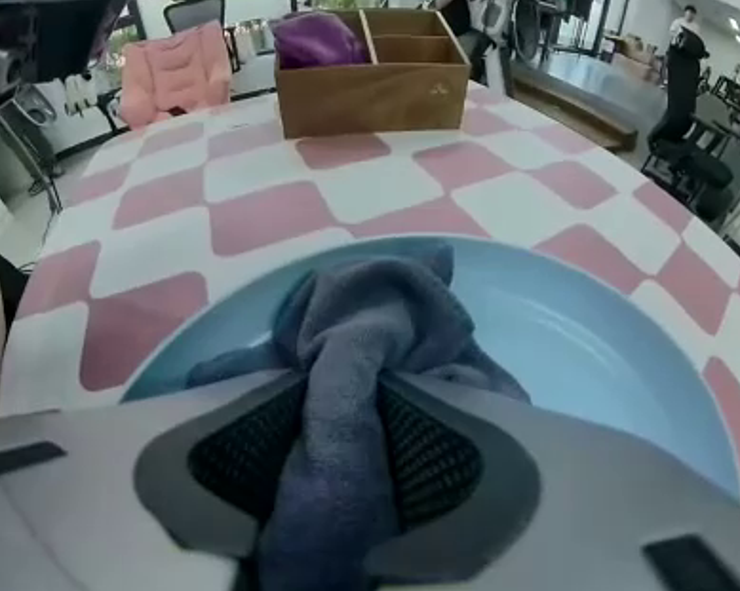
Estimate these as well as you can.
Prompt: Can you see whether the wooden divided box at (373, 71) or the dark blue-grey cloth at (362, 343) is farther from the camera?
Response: The wooden divided box

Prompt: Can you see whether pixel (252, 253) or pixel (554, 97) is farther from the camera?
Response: Pixel (554, 97)

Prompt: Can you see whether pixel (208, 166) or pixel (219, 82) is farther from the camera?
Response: Pixel (219, 82)

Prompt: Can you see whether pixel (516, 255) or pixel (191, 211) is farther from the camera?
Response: Pixel (191, 211)

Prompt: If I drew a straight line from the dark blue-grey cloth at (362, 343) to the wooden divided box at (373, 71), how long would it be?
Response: 0.246 m

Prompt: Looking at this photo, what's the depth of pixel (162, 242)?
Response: 0.174 m

